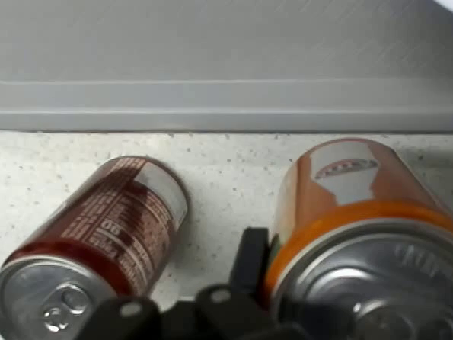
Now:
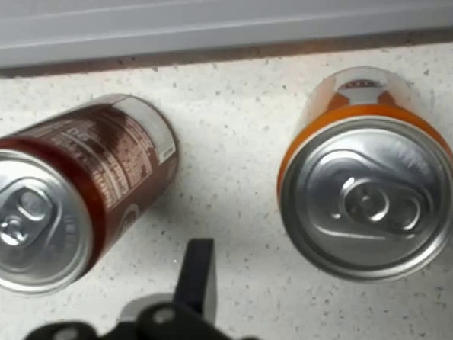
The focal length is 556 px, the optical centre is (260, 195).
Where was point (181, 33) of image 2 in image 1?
[200, 114]
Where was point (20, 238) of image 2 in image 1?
[61, 326]
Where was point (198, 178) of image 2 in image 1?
[205, 231]
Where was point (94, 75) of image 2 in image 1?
[112, 136]
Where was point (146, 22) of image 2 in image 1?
[167, 99]
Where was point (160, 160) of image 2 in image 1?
[176, 228]
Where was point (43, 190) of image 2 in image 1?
[84, 289]
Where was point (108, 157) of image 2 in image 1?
[137, 247]
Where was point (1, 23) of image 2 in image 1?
[25, 84]
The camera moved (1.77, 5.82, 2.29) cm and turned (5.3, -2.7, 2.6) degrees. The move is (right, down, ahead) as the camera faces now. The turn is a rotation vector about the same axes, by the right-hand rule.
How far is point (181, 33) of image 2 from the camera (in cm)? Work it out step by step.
In image 1: (200, 114)
Lens distortion: small
Corrected for the turn = (200, 114) rotated by (-5.3, 2.7, -2.6) degrees = (224, 168)
Disparity in y = 168 - 33 = 135 px
Pixels from centre = 168 - 195 = -27 px
Depth = (focal length * move down - pixels from centre * move ahead) / disparity = (556 * 5.82 - (-27) * 2.29) / 135 = (3235.92 - (-61.83)) / 135 = 3297.75 / 135 = 24.4 cm
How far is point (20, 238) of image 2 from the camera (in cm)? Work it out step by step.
In image 1: (61, 326)
Lens distortion: small
Corrected for the turn = (61, 326) rotated by (-5.3, 2.7, -2.6) degrees = (92, 388)
Disparity in y = 388 - 238 = 150 px
Pixels from centre = 388 - 195 = 193 px
Depth = (focal length * move down - pixels from centre * move ahead) / disparity = (556 * 5.82 - 193 * 2.29) / 150 = (3235.92 - 441.97) / 150 = 2793.95 / 150 = 18.6 cm
